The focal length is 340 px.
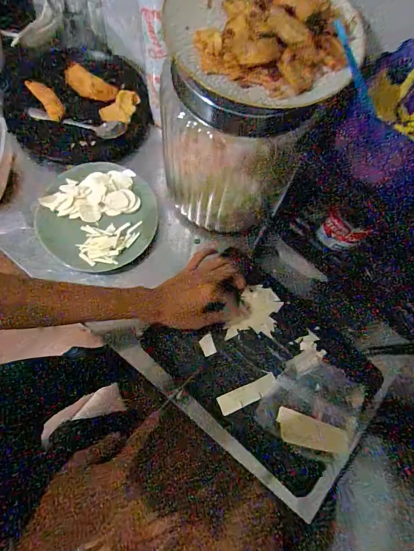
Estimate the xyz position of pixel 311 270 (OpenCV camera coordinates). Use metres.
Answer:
(0.175, -0.008, 0.565)

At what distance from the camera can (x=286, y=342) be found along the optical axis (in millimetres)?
545

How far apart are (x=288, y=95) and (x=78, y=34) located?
56.7 centimetres

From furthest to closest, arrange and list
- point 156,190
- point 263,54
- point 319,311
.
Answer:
1. point 156,190
2. point 319,311
3. point 263,54

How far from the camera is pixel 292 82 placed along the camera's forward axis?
33.9 cm

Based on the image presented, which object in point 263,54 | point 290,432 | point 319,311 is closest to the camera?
point 263,54

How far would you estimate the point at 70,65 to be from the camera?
0.687 meters

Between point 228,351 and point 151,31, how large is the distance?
0.500m

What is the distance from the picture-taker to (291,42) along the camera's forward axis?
0.338 m

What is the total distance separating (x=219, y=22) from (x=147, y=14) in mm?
184

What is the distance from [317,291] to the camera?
564 millimetres

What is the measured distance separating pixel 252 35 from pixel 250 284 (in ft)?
1.140

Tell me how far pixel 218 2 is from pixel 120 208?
340 millimetres

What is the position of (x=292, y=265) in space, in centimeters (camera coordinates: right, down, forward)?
(14.4, -1.8, 57.0)

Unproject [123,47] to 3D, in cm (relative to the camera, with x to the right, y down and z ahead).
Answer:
(-18.8, -51.3, 76.1)

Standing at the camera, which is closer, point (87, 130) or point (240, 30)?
point (240, 30)

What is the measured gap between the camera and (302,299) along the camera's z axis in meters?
0.566

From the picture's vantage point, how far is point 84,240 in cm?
58.7

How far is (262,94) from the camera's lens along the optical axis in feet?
1.111

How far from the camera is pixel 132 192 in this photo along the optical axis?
611 millimetres

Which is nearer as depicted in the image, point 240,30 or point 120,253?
point 240,30

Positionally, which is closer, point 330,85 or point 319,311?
point 330,85

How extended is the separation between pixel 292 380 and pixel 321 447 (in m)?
0.098
